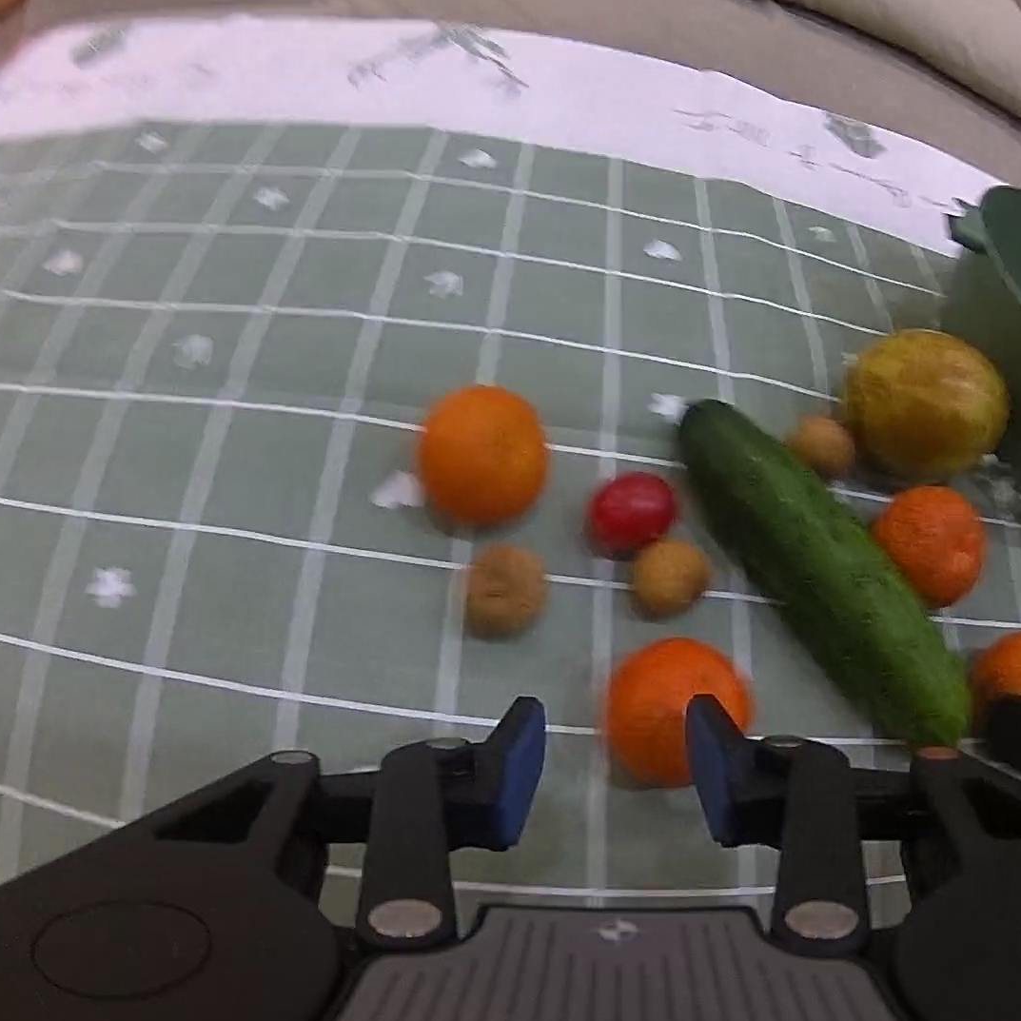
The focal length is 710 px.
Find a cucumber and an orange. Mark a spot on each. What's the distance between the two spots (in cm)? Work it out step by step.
Cucumber: pixel (768, 511), depth ~ 23.2 cm
Orange: pixel (652, 687), depth ~ 19.5 cm
Difference in the image plane ~ 6.5 cm
Depth difference = 23.2 - 19.5 = 3.7 cm
Total distance = sqrt(difference in the image plane**2 + depth difference**2) = sqrt(6.5**2 + 3.7**2) = 7.5 cm
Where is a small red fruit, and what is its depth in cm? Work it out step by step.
Pixel: (631, 511)
Edge pixels: (586, 533), (672, 490)
Apparent size = sqrt((672 - 586)**2 + (533 - 490)**2) = 96 px
Actual size ~ 3.2 cm
Distance = focal length * actual size / apparent size = 710 * 3.2 / 96 = 23.7 cm
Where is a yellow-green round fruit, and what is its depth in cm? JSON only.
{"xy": [927, 403], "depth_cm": 24.7}
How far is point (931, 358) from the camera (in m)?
0.249
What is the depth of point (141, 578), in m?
0.199
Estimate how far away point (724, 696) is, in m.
0.197
